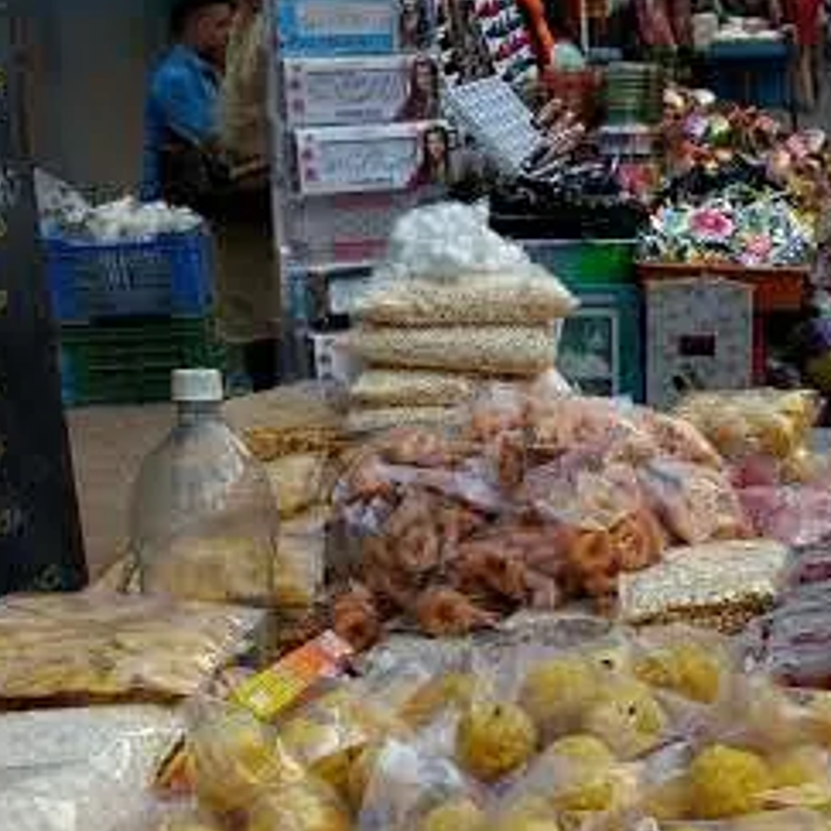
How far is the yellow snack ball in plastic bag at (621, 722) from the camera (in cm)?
230.7
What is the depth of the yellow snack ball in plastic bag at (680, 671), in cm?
247.2
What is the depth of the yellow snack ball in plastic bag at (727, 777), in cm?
216.1
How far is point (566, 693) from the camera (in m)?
2.35
